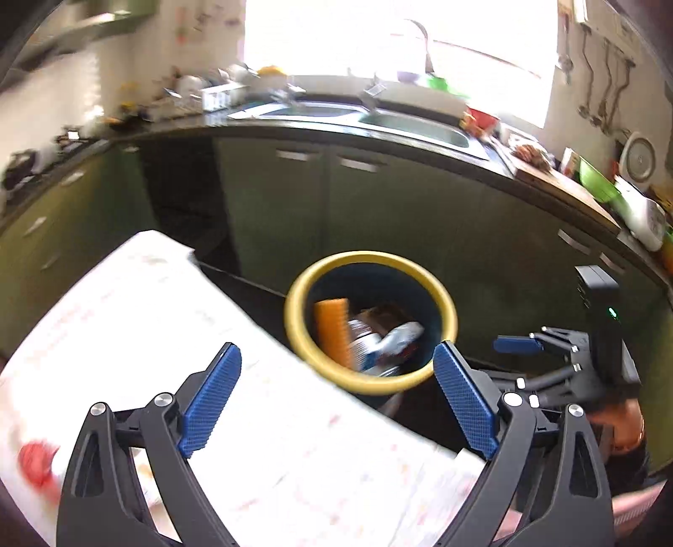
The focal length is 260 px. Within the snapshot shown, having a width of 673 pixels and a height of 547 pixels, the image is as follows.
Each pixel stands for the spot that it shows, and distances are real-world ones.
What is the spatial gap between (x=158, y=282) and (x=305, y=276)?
0.214m

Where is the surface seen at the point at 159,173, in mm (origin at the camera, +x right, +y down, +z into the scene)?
(-784, -469, 896)

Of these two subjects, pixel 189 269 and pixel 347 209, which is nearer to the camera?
pixel 189 269

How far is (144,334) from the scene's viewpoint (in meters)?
0.237

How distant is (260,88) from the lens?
99.6 centimetres

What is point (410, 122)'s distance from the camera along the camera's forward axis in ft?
2.582

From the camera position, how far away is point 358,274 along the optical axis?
428mm

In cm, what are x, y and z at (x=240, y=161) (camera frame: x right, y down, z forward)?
(-29.2, -36.2, 71.1)

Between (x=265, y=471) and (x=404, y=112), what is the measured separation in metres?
1.161

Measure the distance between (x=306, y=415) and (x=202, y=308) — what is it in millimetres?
168

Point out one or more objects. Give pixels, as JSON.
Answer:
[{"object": "bright window", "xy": [400, 38]}]

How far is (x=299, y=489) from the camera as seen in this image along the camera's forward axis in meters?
0.154

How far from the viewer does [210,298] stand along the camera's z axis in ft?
0.940

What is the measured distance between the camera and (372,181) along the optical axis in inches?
23.80

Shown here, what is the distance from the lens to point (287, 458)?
172mm

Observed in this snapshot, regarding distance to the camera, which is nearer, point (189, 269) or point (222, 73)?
point (189, 269)

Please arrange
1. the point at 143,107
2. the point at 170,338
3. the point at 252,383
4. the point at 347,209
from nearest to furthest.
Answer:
the point at 252,383 < the point at 170,338 < the point at 347,209 < the point at 143,107

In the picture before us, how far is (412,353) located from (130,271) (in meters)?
0.447
